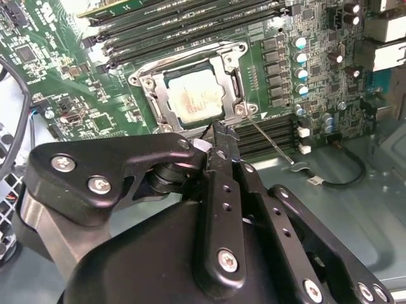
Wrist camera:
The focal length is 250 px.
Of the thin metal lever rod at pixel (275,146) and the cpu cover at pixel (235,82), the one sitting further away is the thin metal lever rod.
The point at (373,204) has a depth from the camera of 19.4 centimetres.
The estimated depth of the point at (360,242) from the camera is 17.6 centimetres.
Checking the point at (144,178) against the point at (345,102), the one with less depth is the point at (144,178).
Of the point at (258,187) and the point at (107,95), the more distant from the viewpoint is the point at (107,95).
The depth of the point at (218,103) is 22.1 centimetres.
